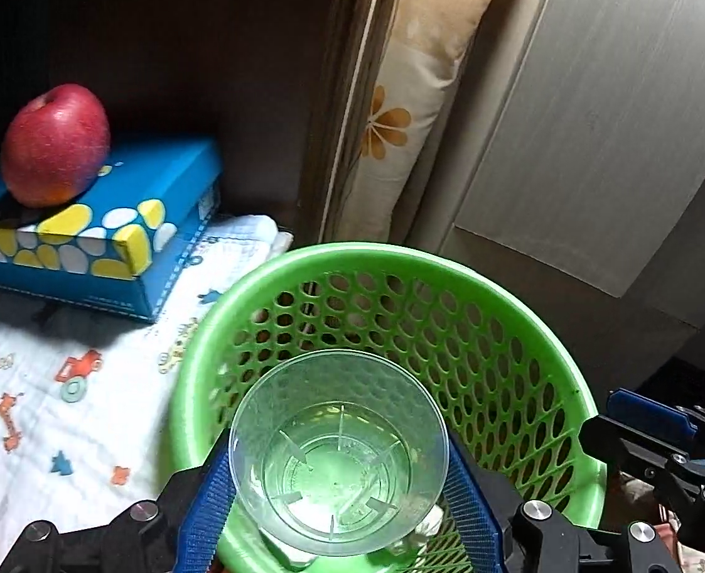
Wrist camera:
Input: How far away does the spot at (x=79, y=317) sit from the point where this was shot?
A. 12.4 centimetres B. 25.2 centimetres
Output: B. 25.2 centimetres
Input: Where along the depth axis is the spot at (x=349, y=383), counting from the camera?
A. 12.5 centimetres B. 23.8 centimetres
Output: A. 12.5 centimetres
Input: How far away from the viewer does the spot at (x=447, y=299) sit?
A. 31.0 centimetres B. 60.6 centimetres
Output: A. 31.0 centimetres
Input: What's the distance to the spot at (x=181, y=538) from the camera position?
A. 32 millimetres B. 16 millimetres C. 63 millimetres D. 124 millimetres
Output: C. 63 millimetres
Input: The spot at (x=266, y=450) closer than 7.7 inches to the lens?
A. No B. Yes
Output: B. Yes
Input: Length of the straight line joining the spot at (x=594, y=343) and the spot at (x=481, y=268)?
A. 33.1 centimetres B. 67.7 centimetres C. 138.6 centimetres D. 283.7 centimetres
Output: A. 33.1 centimetres
